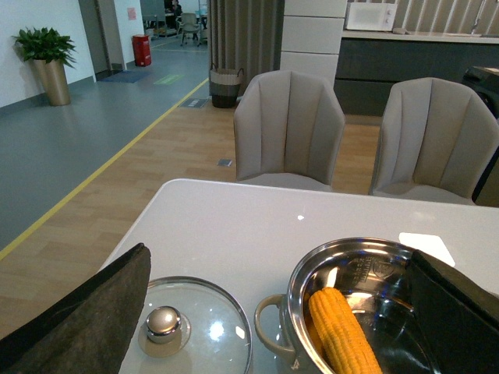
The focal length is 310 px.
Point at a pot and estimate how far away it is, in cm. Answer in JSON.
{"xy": [364, 266], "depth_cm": 43.4}
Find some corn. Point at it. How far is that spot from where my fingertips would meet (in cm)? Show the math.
Where the fingertips would meet: pixel (276, 256), depth ≈ 10.2 cm
Corn: pixel (348, 352), depth ≈ 32.5 cm
Forward = object depth - fingertip depth = 32.5 - 10.2 = 22.3 cm
Right of the fingertips ≈ 9.6 cm
Down from the fingertips ≈ 14.8 cm
Straight-line distance = sqrt(forward^2 + right^2 + down^2) = sqrt(22.3^2 + 9.6^2 + 14.8^2) = 28.4 cm
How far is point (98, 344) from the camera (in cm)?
7.3
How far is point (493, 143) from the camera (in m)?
1.219
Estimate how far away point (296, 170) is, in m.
1.519
